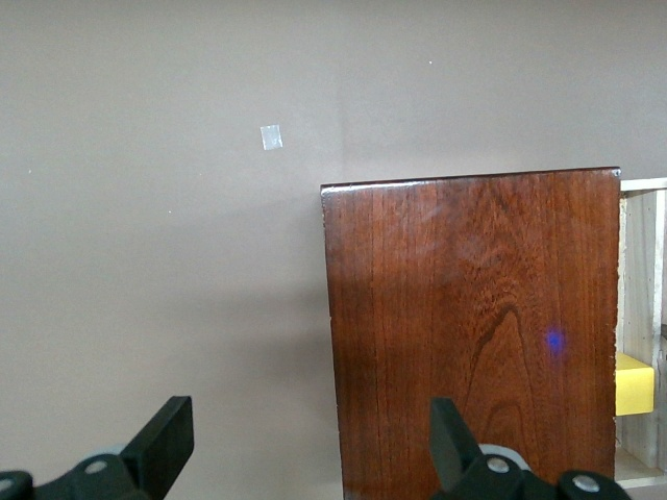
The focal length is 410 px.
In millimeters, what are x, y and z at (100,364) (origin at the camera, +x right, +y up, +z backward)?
(-328, -152, -557)

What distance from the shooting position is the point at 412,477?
1.205ft

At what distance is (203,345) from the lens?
55.9 centimetres

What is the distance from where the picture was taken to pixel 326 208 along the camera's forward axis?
335 millimetres

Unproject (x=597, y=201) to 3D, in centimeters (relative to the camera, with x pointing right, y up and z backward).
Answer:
(22.3, 4.5, -34.3)

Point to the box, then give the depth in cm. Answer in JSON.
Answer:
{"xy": [469, 333], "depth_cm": 35.2}

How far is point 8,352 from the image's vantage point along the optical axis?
1.806 ft

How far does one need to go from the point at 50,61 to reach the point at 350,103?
38.5 centimetres

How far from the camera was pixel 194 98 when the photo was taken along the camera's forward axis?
0.520m

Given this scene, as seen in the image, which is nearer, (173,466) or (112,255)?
(173,466)

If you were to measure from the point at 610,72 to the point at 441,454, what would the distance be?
23.96 inches

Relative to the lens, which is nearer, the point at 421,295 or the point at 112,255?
the point at 421,295

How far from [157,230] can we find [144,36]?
247mm

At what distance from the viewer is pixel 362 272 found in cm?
34.2

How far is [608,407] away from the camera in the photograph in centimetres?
36.7

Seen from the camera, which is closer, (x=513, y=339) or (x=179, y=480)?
(x=513, y=339)

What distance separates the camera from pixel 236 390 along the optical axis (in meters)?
0.569

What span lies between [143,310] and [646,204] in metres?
0.615
